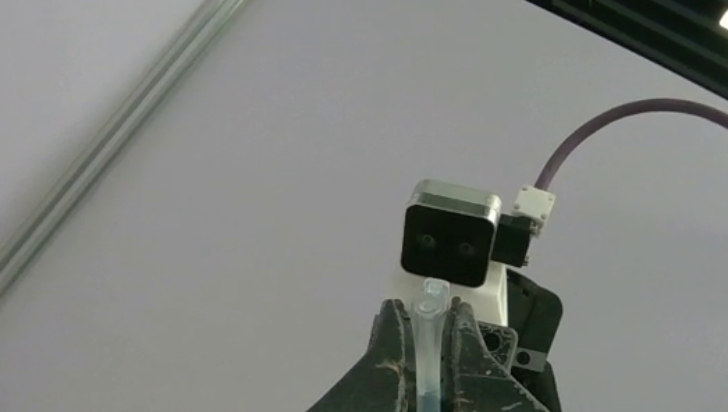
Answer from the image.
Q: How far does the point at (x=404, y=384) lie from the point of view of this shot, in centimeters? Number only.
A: 9.0
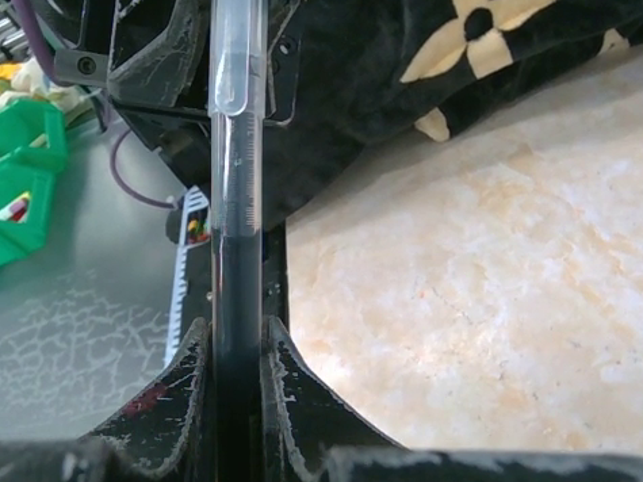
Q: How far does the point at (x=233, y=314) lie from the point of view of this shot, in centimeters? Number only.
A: 11.1
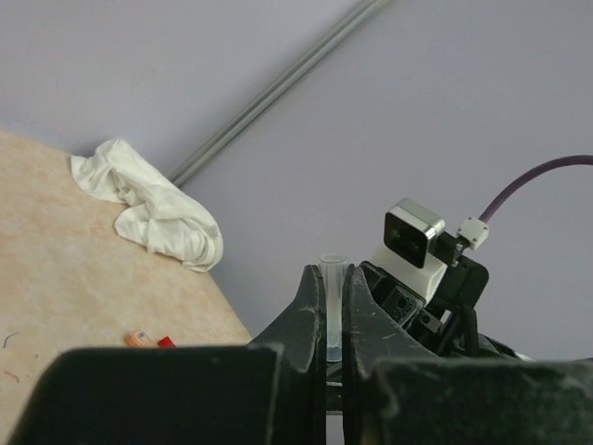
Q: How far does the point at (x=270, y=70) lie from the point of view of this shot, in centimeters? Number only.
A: 87.2
